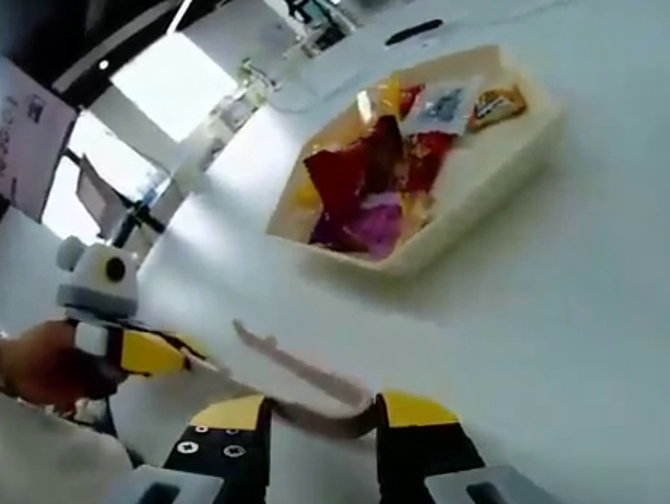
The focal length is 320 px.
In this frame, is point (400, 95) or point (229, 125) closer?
point (400, 95)

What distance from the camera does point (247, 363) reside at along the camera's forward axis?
0.20m

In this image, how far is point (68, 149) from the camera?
735 mm

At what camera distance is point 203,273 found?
362 millimetres

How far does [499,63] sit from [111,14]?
14.939 ft

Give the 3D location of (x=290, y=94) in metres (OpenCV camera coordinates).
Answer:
(-0.112, -0.409, 0.753)

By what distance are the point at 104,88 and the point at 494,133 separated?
5.44m

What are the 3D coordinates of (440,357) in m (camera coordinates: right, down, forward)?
(0.044, 0.043, 0.123)

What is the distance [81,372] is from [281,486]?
7.78 inches

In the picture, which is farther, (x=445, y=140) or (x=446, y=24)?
(x=446, y=24)

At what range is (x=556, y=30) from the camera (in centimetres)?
19.3

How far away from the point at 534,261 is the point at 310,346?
124mm

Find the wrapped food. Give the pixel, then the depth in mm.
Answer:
[377,170], 179 mm

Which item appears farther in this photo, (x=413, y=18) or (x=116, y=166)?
(x=116, y=166)

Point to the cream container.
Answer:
(476, 184)

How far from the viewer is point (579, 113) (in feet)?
0.45

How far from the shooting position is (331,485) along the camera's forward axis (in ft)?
0.37

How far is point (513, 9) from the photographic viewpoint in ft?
0.91

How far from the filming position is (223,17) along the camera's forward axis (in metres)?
4.48
